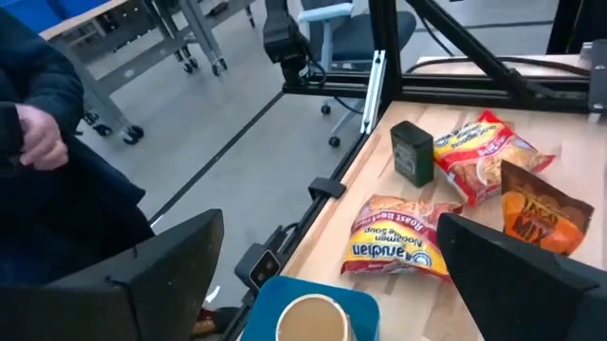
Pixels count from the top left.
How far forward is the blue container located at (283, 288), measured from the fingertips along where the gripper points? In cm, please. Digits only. 16.5
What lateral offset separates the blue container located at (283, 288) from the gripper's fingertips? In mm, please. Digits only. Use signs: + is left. 33
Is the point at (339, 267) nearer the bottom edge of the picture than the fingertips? Yes.
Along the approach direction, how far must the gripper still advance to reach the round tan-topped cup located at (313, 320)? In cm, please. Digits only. 9.3
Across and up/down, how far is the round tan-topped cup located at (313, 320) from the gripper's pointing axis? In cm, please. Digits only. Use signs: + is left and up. 0.3, -14.4
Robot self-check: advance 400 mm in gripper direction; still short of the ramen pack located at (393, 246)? No.
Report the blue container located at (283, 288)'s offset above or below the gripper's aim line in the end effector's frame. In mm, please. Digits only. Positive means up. -175
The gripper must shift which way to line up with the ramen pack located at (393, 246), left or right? right
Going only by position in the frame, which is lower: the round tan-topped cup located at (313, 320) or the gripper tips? The round tan-topped cup located at (313, 320).
